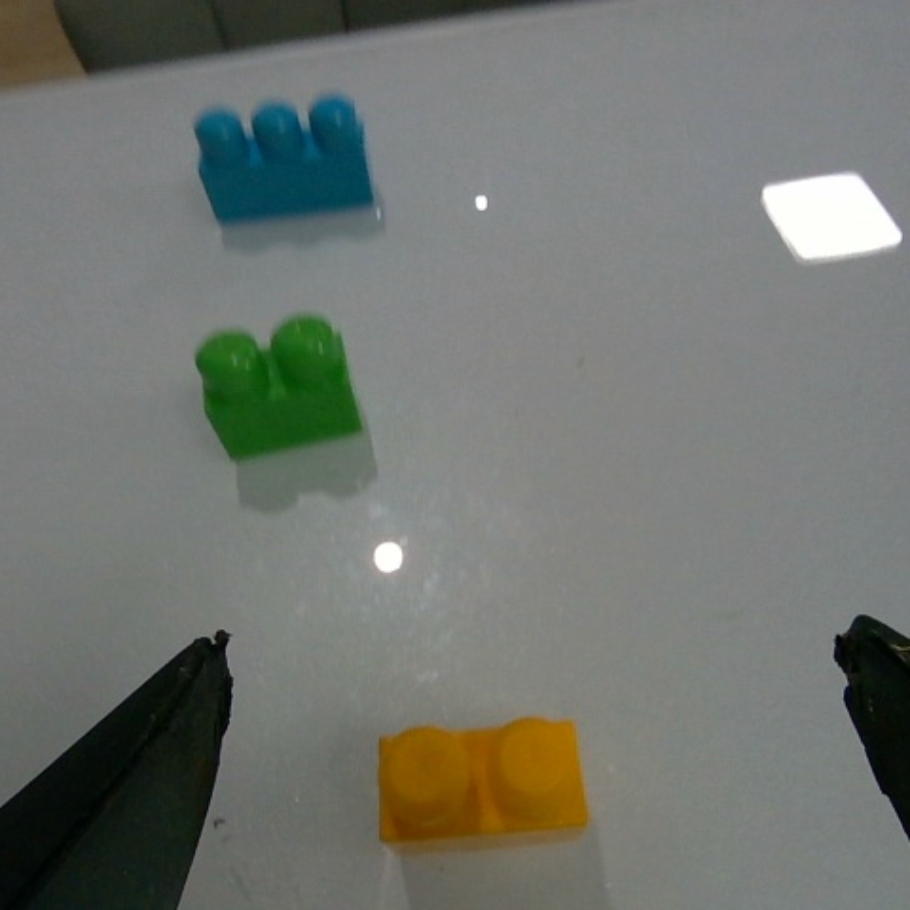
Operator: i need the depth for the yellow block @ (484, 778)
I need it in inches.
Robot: About 8.7 in.
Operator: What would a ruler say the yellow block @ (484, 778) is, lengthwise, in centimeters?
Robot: It measures roughly 5.8 cm.
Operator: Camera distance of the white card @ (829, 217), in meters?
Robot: It's roughly 0.424 m from the lens.
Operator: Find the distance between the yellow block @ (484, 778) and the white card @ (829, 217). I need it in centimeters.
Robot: That's roughly 37.0 cm.
